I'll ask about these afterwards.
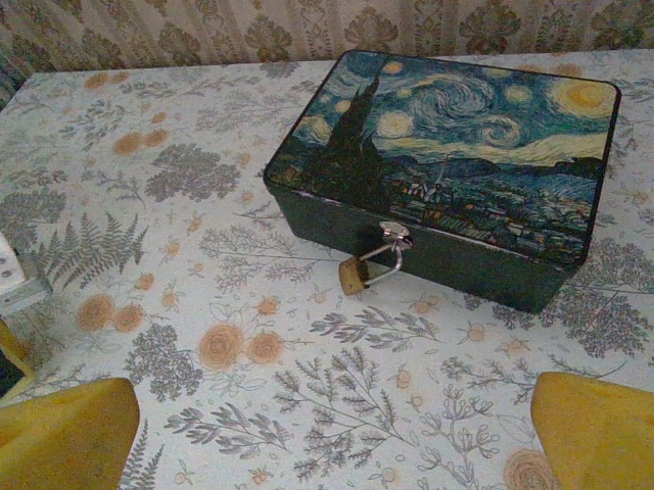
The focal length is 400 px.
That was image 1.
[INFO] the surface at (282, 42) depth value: 542mm
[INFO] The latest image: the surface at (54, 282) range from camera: 429mm
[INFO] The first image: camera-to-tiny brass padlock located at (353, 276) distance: 339mm
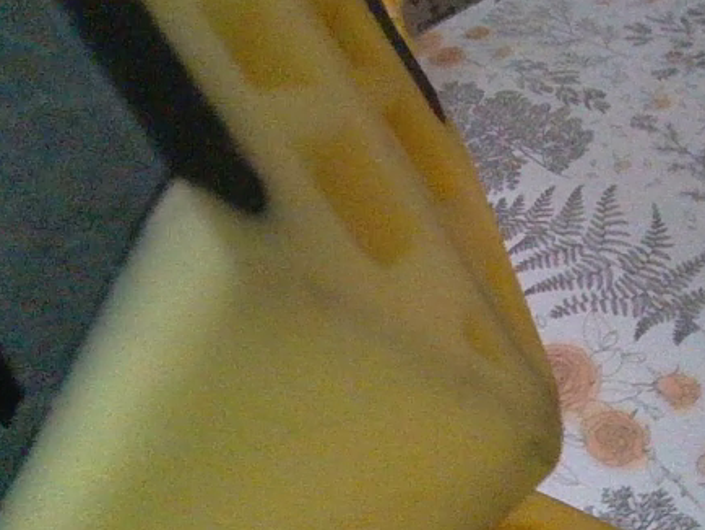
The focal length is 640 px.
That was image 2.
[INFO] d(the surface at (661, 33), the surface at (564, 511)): 500mm
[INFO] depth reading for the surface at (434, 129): 63mm
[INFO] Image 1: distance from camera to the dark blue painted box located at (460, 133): 314mm
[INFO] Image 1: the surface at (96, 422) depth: 80mm
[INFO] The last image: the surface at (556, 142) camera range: 431mm
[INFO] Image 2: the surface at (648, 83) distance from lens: 438mm
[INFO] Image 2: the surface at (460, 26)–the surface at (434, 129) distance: 556mm
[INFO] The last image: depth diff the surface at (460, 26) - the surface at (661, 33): 101mm
